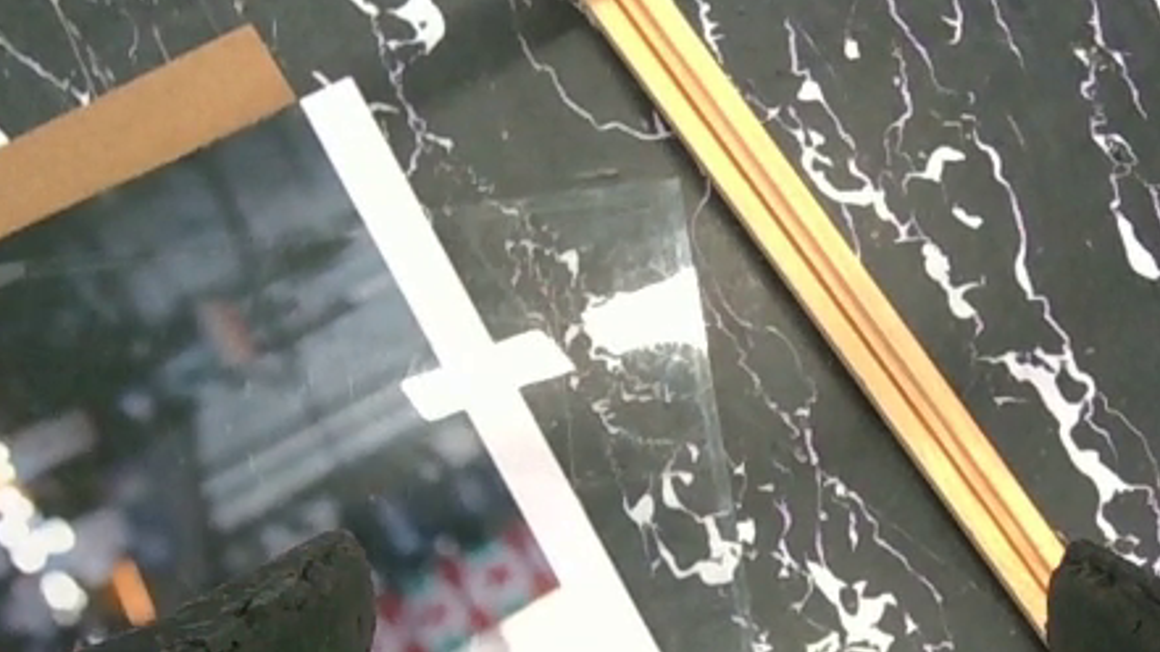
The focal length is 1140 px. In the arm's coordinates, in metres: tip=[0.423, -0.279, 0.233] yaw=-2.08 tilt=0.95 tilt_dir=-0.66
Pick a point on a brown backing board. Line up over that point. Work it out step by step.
Brown backing board: pixel (214, 93)
Where the gripper would land: (575, 523)
Offset right in the picture ≈ -0.109 m
Offset up in the picture ≈ 0.127 m
Picture right, in the arm's axes = (cos(yaw), sin(yaw)) = (cos(-2.08), sin(-2.08)) = (-0.487, -0.873)
Picture up, in the arm's axes = (-sin(yaw), cos(yaw)) = (0.873, -0.487)
Move = offset right × picture right + offset up × picture up = -0.109 × (-0.487, -0.873) + 0.127 × (0.873, -0.487) = (0.164, 0.033) m
Goal = tip + move = (0.423, -0.279) + (0.164, 0.033) = (0.587, -0.246) m
Length of the move = √(0.164² + 0.033²) = 0.167 m
Lined up before moving (within 0.02 m)? 0.167 ≥ 0.02, so no
